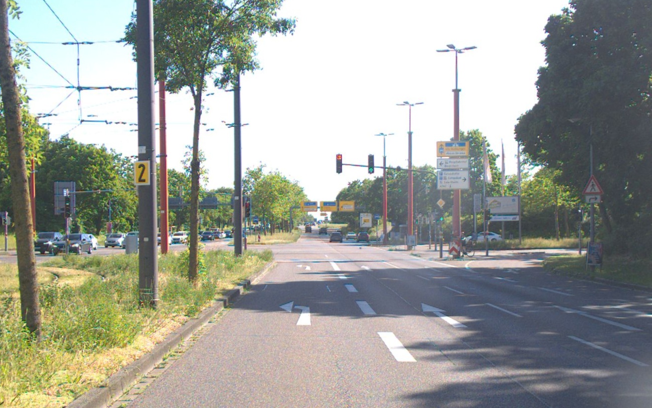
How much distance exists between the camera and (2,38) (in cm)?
772

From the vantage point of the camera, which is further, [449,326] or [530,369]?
[449,326]

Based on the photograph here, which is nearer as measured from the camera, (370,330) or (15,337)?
(15,337)

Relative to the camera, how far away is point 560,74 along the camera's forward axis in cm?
3147

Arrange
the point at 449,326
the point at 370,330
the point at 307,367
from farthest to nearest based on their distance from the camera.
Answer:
the point at 449,326 > the point at 370,330 > the point at 307,367

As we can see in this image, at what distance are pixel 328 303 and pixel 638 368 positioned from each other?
368 inches

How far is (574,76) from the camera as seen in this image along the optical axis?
2978 cm

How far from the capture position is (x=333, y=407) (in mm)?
7125

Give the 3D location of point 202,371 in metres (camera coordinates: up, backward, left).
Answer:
(-1.78, -8.89, 1.38)

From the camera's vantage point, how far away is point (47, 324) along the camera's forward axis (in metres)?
9.19

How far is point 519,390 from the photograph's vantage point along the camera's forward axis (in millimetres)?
8200

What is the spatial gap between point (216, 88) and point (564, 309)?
9946 millimetres

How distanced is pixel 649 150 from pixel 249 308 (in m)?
17.9

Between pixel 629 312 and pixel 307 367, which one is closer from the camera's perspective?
pixel 307 367

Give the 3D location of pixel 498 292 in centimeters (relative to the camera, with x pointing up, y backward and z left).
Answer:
(-236, -2232, -479)

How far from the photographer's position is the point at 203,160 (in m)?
19.6

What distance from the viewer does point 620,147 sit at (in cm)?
2815

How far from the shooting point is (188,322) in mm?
12587

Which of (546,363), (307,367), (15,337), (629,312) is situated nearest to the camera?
(15,337)

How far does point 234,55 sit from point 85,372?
1427 centimetres

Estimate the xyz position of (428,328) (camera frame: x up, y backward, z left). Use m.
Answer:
(-2.03, -13.66, -1.74)

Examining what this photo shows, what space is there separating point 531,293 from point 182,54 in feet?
36.7

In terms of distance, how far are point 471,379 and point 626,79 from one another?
21793 mm
